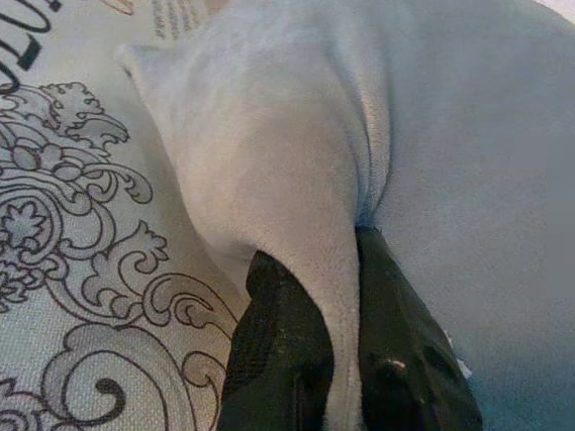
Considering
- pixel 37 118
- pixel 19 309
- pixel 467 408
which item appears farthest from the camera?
pixel 37 118

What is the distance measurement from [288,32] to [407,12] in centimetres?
4.3

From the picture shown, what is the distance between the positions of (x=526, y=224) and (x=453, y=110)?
39 millimetres

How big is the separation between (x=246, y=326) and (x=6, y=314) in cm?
9.0

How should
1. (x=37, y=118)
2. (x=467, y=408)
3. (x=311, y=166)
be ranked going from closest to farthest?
(x=467, y=408) → (x=311, y=166) → (x=37, y=118)

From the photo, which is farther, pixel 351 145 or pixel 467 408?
pixel 351 145

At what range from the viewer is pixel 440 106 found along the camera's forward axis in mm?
121

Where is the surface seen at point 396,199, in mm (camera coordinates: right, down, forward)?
(28, -4, 105)

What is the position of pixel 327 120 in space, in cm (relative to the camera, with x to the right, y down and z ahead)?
(0.9, -2.2, 9.6)

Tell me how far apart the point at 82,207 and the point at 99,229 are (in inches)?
0.47

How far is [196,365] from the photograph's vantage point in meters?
0.128

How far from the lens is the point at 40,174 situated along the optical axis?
15.4 centimetres

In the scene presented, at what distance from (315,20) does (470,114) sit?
55 mm

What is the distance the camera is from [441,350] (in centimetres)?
6.3

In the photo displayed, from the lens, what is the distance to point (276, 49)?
120 mm

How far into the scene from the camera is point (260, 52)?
122 mm

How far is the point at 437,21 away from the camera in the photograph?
5.51 inches

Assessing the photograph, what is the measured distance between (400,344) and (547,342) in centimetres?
4.9

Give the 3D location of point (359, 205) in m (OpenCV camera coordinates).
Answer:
(0.017, -0.002, 0.097)

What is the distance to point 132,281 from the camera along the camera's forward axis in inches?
5.32

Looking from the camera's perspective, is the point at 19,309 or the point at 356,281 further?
the point at 19,309

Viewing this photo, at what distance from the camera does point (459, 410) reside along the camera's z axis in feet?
0.193
